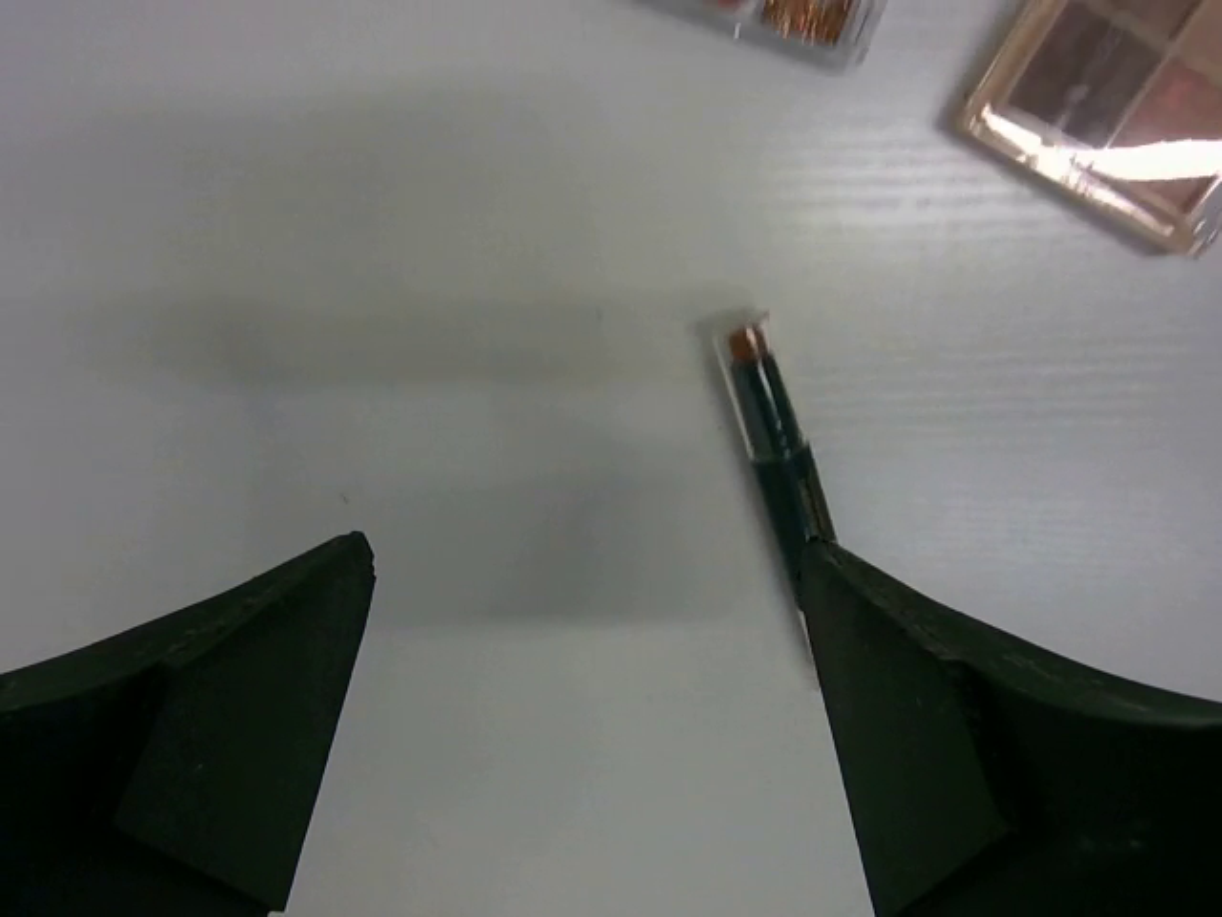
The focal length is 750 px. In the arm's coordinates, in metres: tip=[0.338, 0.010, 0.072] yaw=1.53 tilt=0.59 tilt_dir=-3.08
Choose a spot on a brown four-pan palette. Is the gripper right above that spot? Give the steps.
Brown four-pan palette: pixel (1100, 90)
Going straight down, the gripper lands at: (610, 459)
Error right in the image ≈ 0.114 m
Error up in the image ≈ 0.093 m
Image right, in the arm's axes = (cos(yaw), sin(yaw)) = (cos(1.53), sin(1.53)) = (0.041, 0.999)
Image up, in the arm's axes = (-sin(yaw), cos(yaw)) = (-0.999, 0.041)
Move = error right * image right + error up * image up = 0.114 * (0.041, 0.999) + 0.093 * (-0.999, 0.041) = (-0.088, 0.118) m
New position = tip + move = (0.338, 0.010) + (-0.088, 0.118) = (0.250, 0.128) m
Distance to move = sqrt((-0.088)^2 + 0.118^2) = 0.147 m
Lined up (within 0.02 m)? 0.147 >= 0.02, so no
